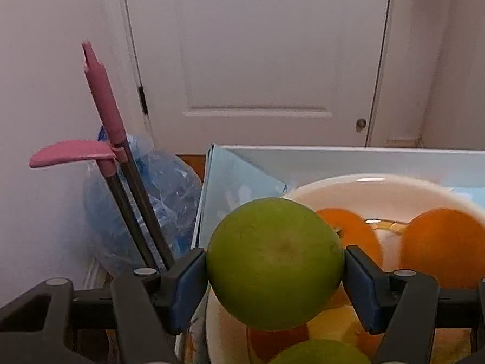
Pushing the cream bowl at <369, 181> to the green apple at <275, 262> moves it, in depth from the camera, closer
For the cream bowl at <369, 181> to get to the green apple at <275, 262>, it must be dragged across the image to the left.
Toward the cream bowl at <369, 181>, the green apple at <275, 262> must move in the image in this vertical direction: up.
